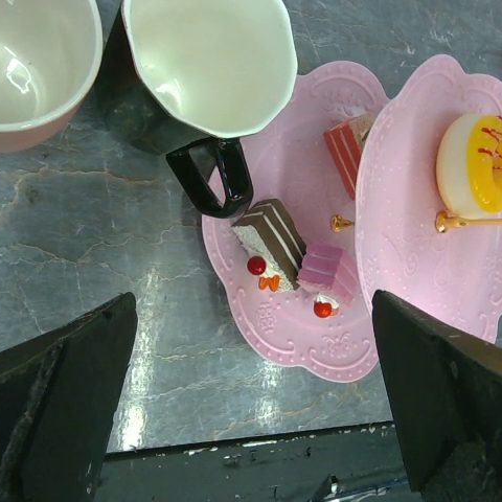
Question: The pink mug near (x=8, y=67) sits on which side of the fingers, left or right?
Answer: Left

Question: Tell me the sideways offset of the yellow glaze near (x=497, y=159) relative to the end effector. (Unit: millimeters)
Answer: Right: 149 millimeters

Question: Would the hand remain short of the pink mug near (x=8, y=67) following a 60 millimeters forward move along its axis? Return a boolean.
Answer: True

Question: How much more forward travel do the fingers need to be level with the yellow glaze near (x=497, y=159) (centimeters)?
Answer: 12.2 centimeters

